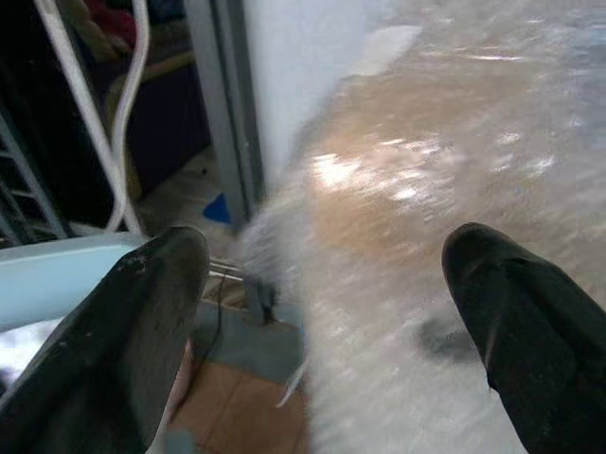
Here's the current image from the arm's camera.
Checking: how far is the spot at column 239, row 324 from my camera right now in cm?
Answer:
~92.9 cm
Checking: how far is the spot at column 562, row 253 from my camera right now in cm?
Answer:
~12.8 cm
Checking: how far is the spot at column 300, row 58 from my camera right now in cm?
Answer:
~65.8 cm
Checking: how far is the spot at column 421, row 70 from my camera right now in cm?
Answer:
~16.4 cm
